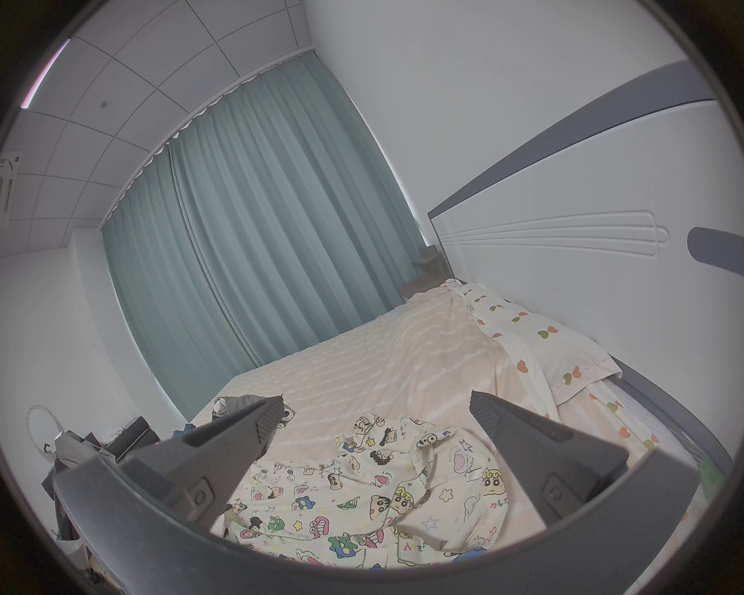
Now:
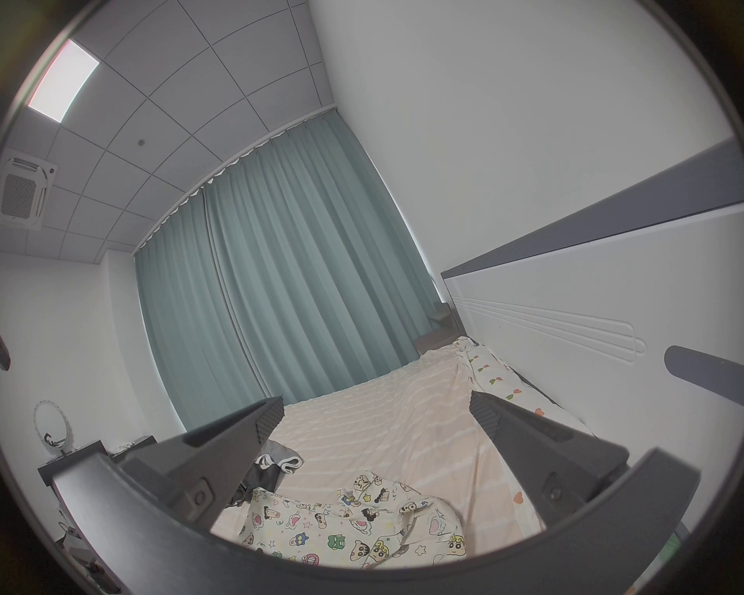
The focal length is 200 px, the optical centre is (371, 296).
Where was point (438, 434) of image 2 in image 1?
[444, 360]
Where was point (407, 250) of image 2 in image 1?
[390, 193]
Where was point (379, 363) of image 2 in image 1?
[364, 310]
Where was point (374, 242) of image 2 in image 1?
[356, 184]
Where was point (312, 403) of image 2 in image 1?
[297, 355]
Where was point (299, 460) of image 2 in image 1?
[290, 412]
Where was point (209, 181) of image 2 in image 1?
[175, 136]
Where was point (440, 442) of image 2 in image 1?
[448, 368]
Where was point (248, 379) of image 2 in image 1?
[229, 339]
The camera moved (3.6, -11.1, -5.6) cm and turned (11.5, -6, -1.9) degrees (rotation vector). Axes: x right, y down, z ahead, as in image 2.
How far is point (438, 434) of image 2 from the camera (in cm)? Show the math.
Match in image 1: (444, 360)
Lens distortion: too large to triangulate
Depth ≈ 42.9 cm
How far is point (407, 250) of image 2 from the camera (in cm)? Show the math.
Match in image 1: (390, 193)
Lens distortion: too large to triangulate
Depth ≈ 160.6 cm
